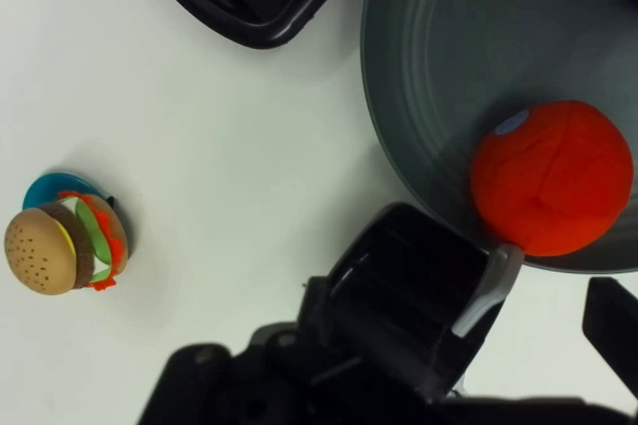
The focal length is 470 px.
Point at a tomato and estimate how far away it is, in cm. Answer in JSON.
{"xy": [552, 180], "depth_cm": 21.8}
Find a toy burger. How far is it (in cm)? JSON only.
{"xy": [48, 251], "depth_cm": 32.4}
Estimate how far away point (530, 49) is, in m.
0.28
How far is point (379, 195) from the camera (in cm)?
32.9
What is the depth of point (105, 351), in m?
0.44
